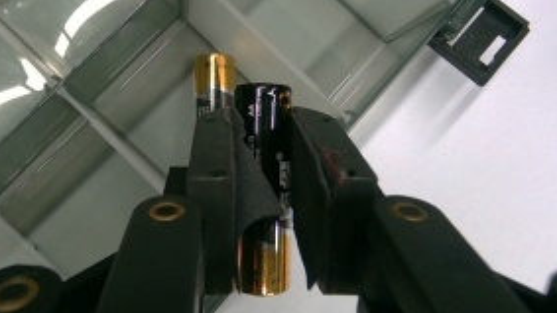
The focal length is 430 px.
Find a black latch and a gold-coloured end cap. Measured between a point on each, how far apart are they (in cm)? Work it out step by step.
Black latch: pixel (477, 50), depth ~ 14.2 cm
Gold-coloured end cap: pixel (215, 69), depth ~ 14.3 cm
Gap in the image plane ~ 8.8 cm
Depth gap = 14.3 - 14.2 = 0.1 cm
Total distance = sqrt(gap in the image plane**2 + depth gap**2) = sqrt(8.8**2 + 0.1**2) = 8.8 cm
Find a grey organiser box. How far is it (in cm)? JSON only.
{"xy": [18, 8], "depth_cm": 15.1}
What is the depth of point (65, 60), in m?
0.151
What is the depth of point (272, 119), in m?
0.094
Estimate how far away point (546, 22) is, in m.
0.175
